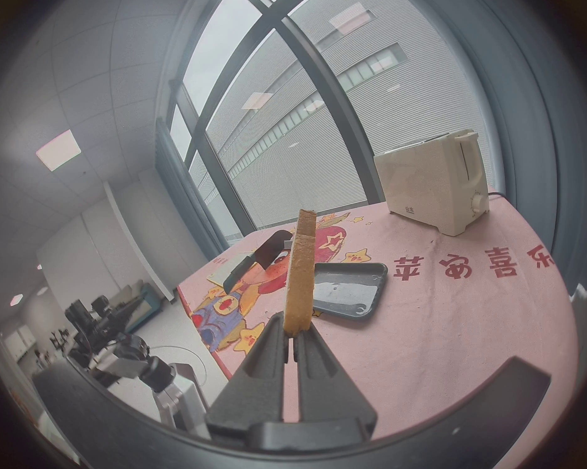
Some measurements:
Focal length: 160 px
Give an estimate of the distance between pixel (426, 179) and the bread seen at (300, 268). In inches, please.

11.4 in

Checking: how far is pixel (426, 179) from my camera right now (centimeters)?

22.3 cm

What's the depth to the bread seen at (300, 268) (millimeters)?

81 mm

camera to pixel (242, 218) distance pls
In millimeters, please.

1742 mm

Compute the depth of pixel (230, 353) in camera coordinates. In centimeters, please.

21.7 cm

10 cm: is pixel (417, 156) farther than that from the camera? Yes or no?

yes

